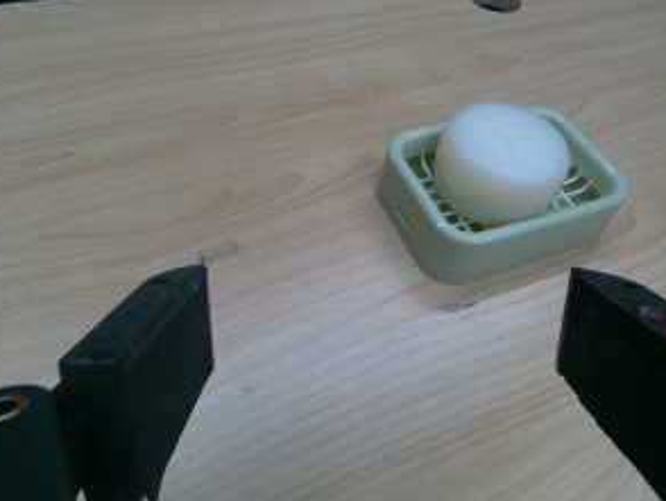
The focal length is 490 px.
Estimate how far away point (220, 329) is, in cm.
22.8
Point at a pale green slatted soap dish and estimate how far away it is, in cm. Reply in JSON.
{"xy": [447, 252], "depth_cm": 24.1}
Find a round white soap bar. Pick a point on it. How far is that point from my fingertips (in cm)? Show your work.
Where the fingertips would meet: at (379, 300), depth ≈ 11.4 cm
Round white soap bar: at (504, 162), depth ≈ 23.7 cm
Ahead = object depth - fingertip depth = 23.7 - 11.4 = 12.3 cm
Right of the fingertips ≈ 7.0 cm
Down from the fingertips ≈ -5.9 cm
Straight-line distance = √(ahead² + right² + down²) = √(12.3² + 7.0² + (-5.9)²) = 15.3 cm
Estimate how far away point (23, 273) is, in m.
0.234
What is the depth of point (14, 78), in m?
0.314
